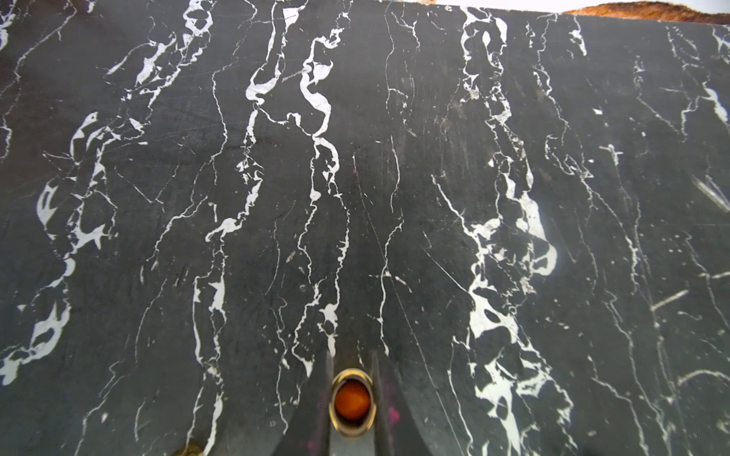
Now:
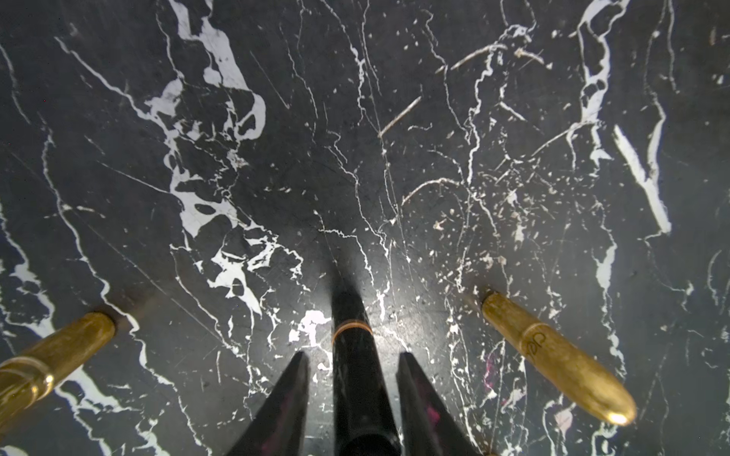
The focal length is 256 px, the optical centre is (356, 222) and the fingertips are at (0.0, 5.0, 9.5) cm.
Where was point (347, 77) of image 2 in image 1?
[623, 256]
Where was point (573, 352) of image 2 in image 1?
out of view
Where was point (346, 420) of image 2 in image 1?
out of view
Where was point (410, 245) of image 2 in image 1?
[692, 438]
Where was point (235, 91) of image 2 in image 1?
[536, 238]
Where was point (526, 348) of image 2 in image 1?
out of view
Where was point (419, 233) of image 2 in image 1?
[702, 428]
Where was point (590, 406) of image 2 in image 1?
out of view
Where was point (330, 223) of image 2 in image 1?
[603, 375]
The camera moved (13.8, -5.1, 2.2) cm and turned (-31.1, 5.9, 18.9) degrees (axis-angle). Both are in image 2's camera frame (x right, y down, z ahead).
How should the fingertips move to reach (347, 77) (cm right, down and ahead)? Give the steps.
In image 1: (623, 256)
Lens distortion: small
Corrected for the turn = (623, 256) rotated by (31.1, -5.9, -18.9) degrees = (586, 21)
Disparity in x = 586 - 347 = 239 px
Pixels from centre = 586 - 356 = 230 px
Depth = (focal length · move right - pixels from centre · move ahead) / disparity = (256 · 13.8 - 230 · 2.2) / 239 = (3532.8 - 506) / 239 = 3026.8 / 239 = 12.7 cm
Right of the camera ≈ -0.5 cm
Down from the camera ≈ -6.8 cm
From the fingertips = (right, down, depth) - fingertips = (-0.5, -6.8, 12.7) - (0.0, 5.0, 9.5) = (-0.5, -11.8, 3.2) cm
If I closed now, would that point be between the fingertips? no
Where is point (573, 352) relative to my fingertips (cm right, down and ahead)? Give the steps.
In image 1: out of view, so can't triangulate
Depth ≈ 10.9 cm
Right of the camera ≈ 9.3 cm
Down from the camera ≈ 5.2 cm
From the fingertips = (right, down, depth) - fingertips = (9.3, 5.2, 10.9) - (0.0, 5.0, 9.5) = (9.3, 0.2, 1.4) cm
If I closed now, would that point be between the fingertips? no
